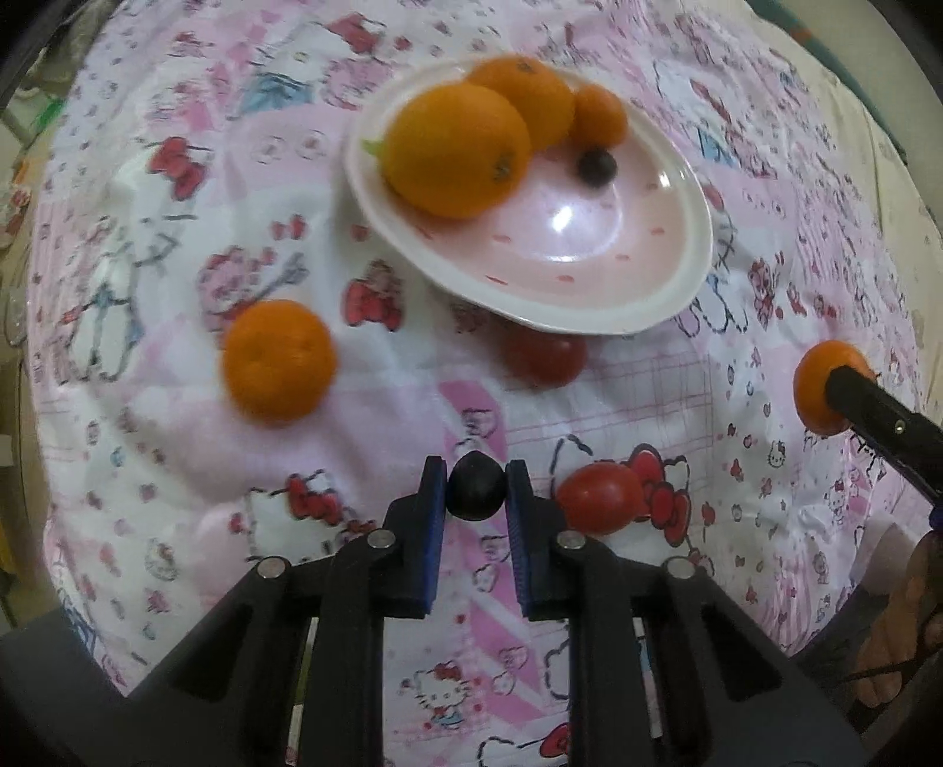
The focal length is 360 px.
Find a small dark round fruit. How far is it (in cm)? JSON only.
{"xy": [476, 488], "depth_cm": 11.0}
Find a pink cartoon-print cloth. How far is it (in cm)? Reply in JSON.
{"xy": [194, 193], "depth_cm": 12.1}
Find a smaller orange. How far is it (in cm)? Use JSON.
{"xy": [280, 360], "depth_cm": 10.7}
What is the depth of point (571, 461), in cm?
15.6
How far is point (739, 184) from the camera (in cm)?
20.0
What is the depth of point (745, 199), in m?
0.198
